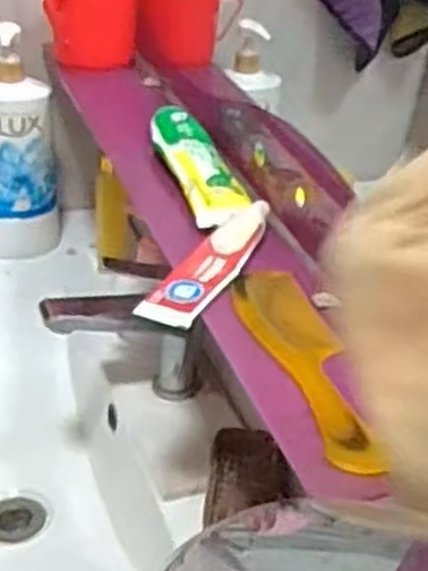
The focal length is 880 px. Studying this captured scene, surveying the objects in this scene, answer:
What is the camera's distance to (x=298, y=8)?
3.810 ft

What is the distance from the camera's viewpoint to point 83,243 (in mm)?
1146

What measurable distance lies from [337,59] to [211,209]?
602 mm

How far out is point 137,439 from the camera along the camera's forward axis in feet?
2.785

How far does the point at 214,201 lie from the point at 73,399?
427mm

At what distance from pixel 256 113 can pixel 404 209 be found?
56.9 cm

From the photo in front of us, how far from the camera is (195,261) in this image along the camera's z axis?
65.6cm

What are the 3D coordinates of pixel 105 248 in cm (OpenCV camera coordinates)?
(-12.5, -4.2, 103.9)

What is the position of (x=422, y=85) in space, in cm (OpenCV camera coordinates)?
(31.4, -30.0, 131.3)

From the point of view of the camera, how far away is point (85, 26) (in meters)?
0.981

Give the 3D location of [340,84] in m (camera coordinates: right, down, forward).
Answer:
(0.180, -0.285, 1.251)

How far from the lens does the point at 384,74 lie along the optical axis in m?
1.268

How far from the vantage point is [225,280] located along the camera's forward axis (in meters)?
0.623

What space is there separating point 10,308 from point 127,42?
1.113 ft

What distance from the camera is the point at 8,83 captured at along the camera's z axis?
3.330ft

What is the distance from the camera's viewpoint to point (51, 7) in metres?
0.958
